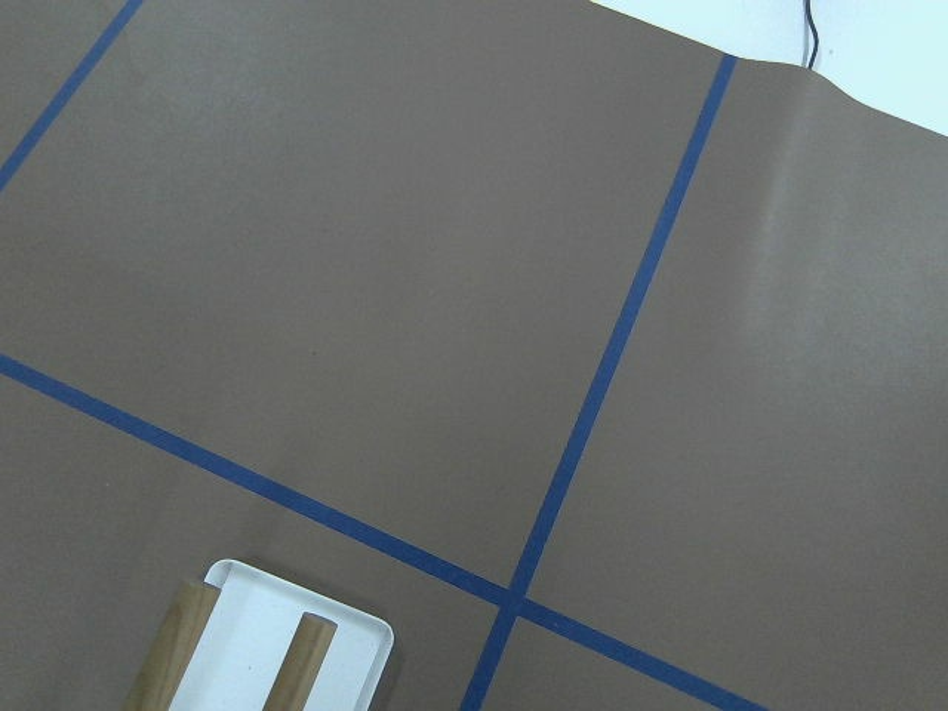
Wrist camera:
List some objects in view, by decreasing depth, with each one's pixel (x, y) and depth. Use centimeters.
- white tray: [237, 658]; 36.1 cm
- brown wooden stick: [298, 673]; 26.6 cm
- brown wooden stick: [169, 655]; 24.3 cm

